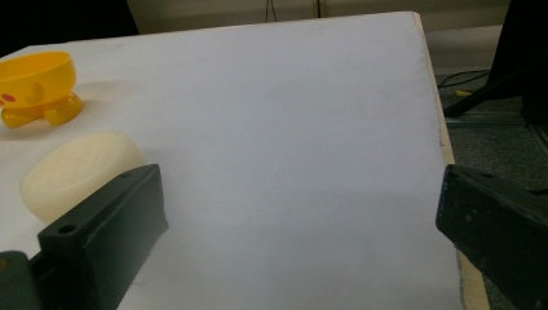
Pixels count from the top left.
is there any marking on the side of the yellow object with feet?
yes, there's a reddish spot on its side.
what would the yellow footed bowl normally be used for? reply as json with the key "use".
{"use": "holding food or small items"}
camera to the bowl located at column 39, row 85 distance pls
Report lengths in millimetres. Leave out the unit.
264
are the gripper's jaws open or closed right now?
the gripper is open, with a wide gap between its two dark fingers.
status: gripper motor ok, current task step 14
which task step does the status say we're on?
the status says it's on task step 14.
